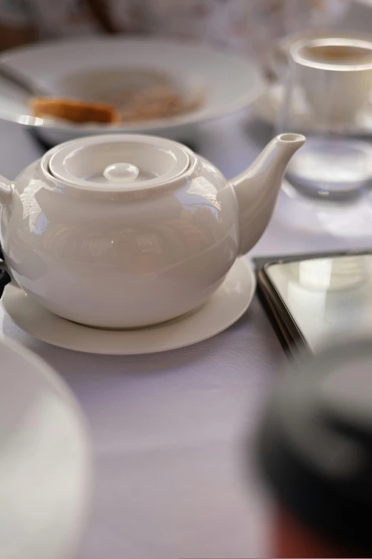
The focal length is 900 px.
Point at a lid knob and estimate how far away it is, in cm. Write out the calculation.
Pixel: (121, 173)
Edge pixels: (103, 173), (139, 172)
Apparent size = √((139 − 103)² + (173 − 172)²) = 36 px
True size ≈ 2.0 cm
Distance from the camera = focal length × true size / apparent size = 900 × 2.0 / 36 = 50.0 cm
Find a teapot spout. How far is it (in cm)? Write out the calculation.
Pixel: (263, 188)
Edge pixels: (239, 250), (284, 133)
Apparent size = √((284 − 239)² + (250 − 133)²) = 125 px
True size ≈ 7.6 cm
Distance from the camera = focal length × true size / apparent size = 900 × 7.6 / 125 = 54.7 cm
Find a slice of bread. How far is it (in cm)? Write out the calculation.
Pixel: (74, 110)
Edge pixels: (31, 106), (118, 116)
Apparent size = √((118 − 31)² + (116 − 106)²) = 88 px
True size ≈ 7.2 cm
Distance from the camera = focal length × true size / apparent size = 900 × 7.2 / 88 = 73.6 cm
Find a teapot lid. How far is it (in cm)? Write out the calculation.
Pixel: (118, 161)
Edge pixels: (48, 164), (189, 160)
Apparent size = √((189 − 48)² + (164 − 160)²) = 141 px
True size ≈ 8.3 cm
Distance from the camera = focal length × true size / apparent size = 900 × 8.3 / 141 = 53.0 cm
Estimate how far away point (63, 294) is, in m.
0.502
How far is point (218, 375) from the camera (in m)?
0.502
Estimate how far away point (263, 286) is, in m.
0.558
